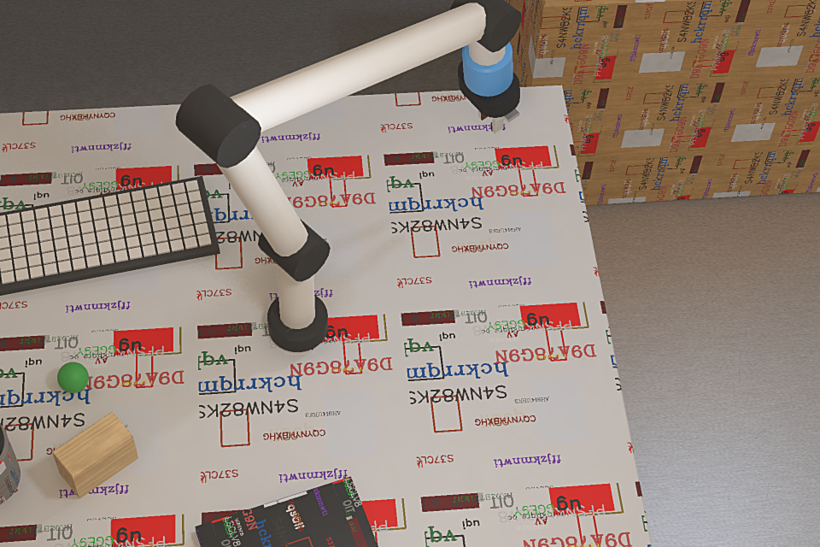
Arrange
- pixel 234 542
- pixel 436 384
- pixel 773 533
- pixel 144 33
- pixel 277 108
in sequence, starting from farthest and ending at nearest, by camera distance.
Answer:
1. pixel 144 33
2. pixel 773 533
3. pixel 436 384
4. pixel 234 542
5. pixel 277 108

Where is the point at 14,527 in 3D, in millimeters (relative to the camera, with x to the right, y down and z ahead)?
(-481, 310, 1874)

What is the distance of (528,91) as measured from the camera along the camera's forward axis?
2291 millimetres

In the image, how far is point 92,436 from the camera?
187.8 cm

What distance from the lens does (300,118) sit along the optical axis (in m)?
2.247

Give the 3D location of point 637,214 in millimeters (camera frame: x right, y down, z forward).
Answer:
(496, -127, 3348)

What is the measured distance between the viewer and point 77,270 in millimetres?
2069

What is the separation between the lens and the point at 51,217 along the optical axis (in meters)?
2.116

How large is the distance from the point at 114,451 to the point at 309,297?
0.310m

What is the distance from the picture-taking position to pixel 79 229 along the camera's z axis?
2107 millimetres

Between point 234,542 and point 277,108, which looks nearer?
point 277,108

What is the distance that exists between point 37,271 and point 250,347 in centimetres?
30.9

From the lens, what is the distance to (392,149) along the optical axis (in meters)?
2.221

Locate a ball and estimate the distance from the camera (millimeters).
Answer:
(73, 377), 1951 millimeters

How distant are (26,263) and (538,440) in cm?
72.5

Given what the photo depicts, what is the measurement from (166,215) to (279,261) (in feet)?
1.028

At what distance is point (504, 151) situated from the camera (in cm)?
222.6
